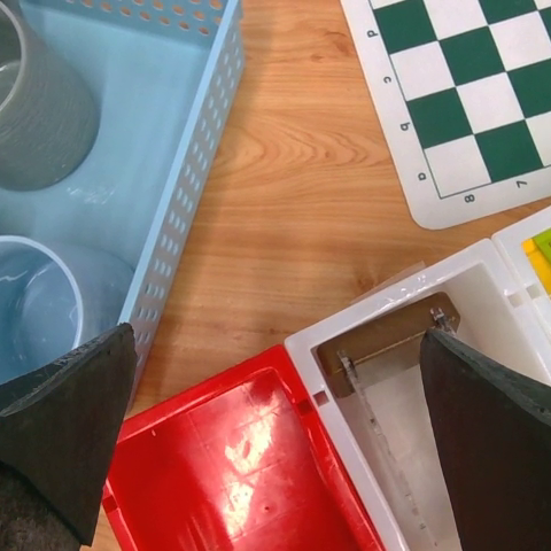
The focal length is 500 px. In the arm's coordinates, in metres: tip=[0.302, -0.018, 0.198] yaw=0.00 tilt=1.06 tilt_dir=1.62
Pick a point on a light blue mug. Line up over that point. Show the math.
Light blue mug: at (28, 295)
Going straight down, the gripper lands at: (295, 349)
Offset right in the image: about -0.181 m
Offset up in the image: about 0.035 m
Image right, in the arm's axes = (cos(yaw), sin(yaw)) = (cos(0.00), sin(0.00)) = (1.000, 0.000)
Image up, in the arm's axes = (-sin(yaw), cos(yaw)) = (0.000, 1.000)
Move = offset right * image right + offset up * image up = -0.181 * (1.000, 0.000) + 0.035 * (0.000, 1.000) = (-0.181, 0.035) m
New position = tip + move = (0.302, -0.018) + (-0.181, 0.035) = (0.121, 0.017) m
Distance to move = sqrt((-0.181)^2 + 0.035^2) = 0.184 m
Lined up before the move (within 0.02 m)? 0.184 >= 0.02, so no
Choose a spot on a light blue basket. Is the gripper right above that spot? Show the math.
Light blue basket: at (153, 51)
Going straight down, the gripper lands at: (295, 349)
Offset right in the image: about -0.108 m
Offset up in the image: about 0.217 m
Image right, in the arm's axes = (cos(yaw), sin(yaw)) = (cos(0.00), sin(0.00)) = (1.000, 0.000)
Image up, in the arm's axes = (-sin(yaw), cos(yaw)) = (0.000, 1.000)
Move = offset right * image right + offset up * image up = -0.108 * (1.000, 0.000) + 0.217 * (0.000, 1.000) = (-0.108, 0.217) m
New position = tip + move = (0.302, -0.018) + (-0.108, 0.217) = (0.194, 0.199) m
Distance to move = sqrt((-0.108)^2 + 0.217^2) = 0.242 m
Lined up (within 0.02 m)? 0.242 >= 0.02, so no
